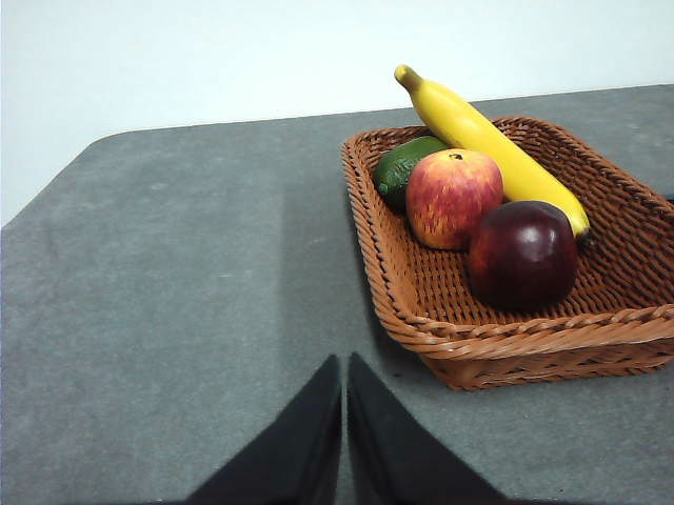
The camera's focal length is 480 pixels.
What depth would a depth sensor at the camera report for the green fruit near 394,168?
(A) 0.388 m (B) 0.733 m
A
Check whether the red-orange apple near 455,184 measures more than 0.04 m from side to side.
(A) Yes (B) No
A
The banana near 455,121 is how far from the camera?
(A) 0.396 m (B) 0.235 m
A
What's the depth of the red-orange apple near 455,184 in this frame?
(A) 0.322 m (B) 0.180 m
A
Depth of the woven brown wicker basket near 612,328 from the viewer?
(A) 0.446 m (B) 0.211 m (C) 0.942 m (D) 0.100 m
B
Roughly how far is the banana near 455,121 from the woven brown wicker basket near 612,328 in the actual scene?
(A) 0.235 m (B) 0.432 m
A
